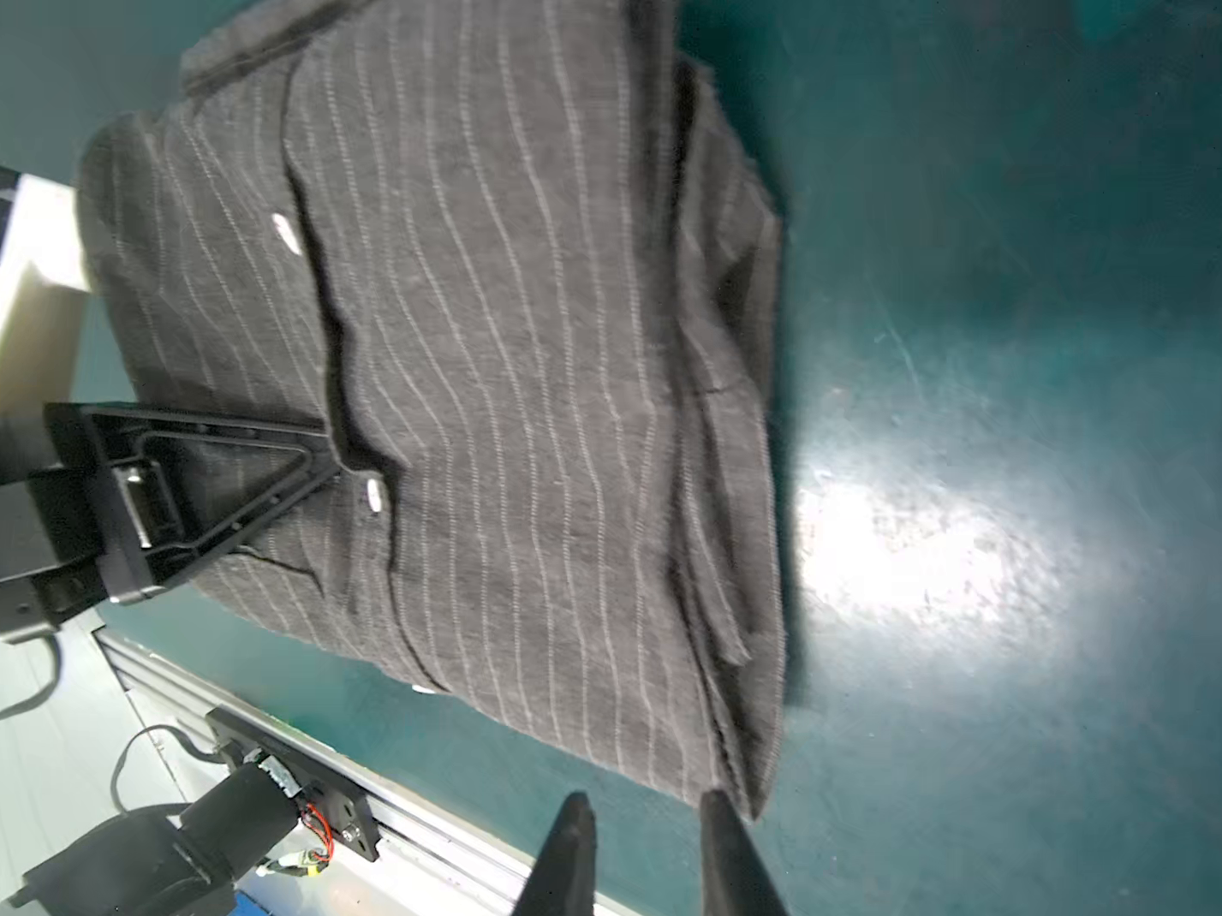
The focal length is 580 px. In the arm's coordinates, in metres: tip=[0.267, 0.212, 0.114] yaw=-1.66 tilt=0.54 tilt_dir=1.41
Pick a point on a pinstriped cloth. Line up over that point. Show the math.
Pinstriped cloth: pixel (438, 233)
Spot straight below the gripper: (795, 546)
Offset right in the picture ≈ -0.089 m
Offset up in the picture ≈ 0.081 m
Picture right, in the arm's axes = (cos(yaw), sin(yaw)) = (cos(-1.66), sin(-1.66)) = (-0.089, -0.996)
Picture up, in the arm's axes = (-sin(yaw), cos(yaw)) = (0.996, -0.089)
Move = offset right × picture right + offset up × picture up = -0.089 × (-0.089, -0.996) + 0.081 × (0.996, -0.089) = (0.089, 0.081) m
Goal = tip + move = (0.267, 0.212) + (0.089, 0.081) = (0.356, 0.293) m
Length of the move = √(0.089² + 0.081²) = 0.120 m
Already lined up (within 0.02 m)? 0.120 ≥ 0.02, so no
